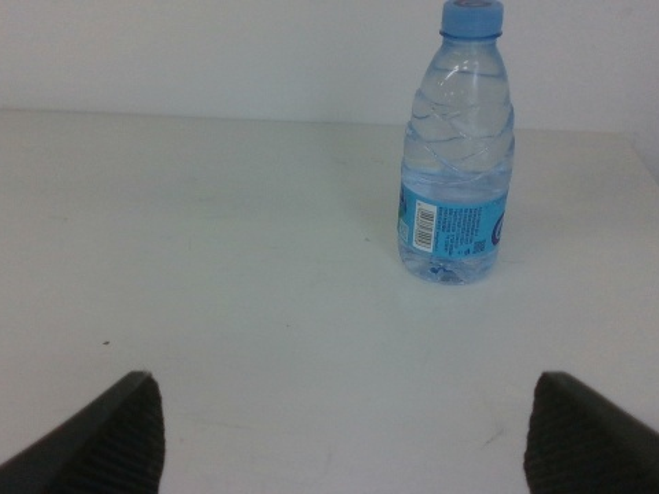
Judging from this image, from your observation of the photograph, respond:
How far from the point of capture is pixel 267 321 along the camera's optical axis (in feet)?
1.194

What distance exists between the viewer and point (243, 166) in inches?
21.49

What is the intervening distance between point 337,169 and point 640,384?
301 millimetres

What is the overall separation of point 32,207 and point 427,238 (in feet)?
1.012

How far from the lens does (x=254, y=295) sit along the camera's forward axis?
38.6 cm

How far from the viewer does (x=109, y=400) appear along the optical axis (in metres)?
0.100

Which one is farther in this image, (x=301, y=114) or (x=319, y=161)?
(x=301, y=114)

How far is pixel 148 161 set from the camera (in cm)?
55.3

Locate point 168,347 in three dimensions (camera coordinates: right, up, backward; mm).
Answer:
(-90, -56, -345)

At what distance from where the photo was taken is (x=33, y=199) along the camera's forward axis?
19.24 inches

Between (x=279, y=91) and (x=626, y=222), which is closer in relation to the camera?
(x=626, y=222)

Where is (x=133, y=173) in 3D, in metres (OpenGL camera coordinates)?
(-0.168, 0.063, -0.531)

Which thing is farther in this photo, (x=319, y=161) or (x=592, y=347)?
(x=319, y=161)

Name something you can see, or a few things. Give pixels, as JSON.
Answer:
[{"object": "water bottle", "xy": [457, 151]}]

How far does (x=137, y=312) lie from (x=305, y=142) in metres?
0.276

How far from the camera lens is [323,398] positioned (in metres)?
0.313

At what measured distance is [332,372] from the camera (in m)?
0.329

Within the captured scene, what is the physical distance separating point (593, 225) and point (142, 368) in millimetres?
329
